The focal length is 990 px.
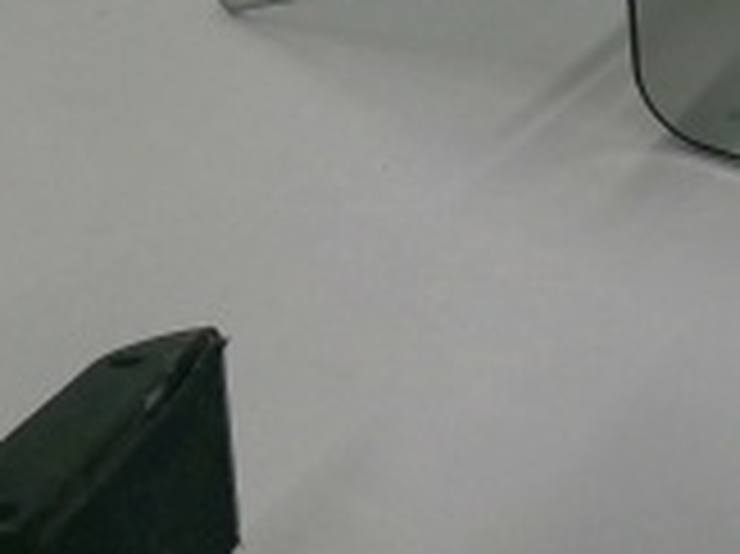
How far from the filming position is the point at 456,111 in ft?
0.69

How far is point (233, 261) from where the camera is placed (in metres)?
0.19

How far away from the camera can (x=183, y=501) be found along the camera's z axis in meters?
0.09

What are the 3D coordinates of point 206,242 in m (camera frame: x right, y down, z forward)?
(-0.030, -0.006, 0.196)

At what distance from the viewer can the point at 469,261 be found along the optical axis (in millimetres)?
176

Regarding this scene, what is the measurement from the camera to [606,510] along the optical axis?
13.3cm

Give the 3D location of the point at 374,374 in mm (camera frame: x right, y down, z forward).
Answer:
(1, 16, 161)

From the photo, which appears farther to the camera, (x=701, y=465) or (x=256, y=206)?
(x=256, y=206)

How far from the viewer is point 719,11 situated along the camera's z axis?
169mm

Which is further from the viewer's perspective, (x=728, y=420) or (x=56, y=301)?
(x=56, y=301)

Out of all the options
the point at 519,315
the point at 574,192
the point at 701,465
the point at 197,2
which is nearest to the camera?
the point at 701,465

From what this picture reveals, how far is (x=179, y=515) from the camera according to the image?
0.09m

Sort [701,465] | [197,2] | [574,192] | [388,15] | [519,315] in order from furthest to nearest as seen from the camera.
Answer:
[197,2], [388,15], [574,192], [519,315], [701,465]

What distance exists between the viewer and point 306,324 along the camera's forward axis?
0.17 meters

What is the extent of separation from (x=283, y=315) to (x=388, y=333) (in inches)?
0.80

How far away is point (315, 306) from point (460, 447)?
0.04m

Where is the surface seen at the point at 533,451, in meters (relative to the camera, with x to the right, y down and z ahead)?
(0.024, 0.026, 0.143)

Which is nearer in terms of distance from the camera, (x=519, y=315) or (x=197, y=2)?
(x=519, y=315)

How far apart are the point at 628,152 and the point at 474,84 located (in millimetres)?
43

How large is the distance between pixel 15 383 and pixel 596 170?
4.38 inches

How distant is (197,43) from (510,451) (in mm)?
152

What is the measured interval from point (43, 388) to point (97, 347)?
1.1 centimetres

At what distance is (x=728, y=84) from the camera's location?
180 millimetres
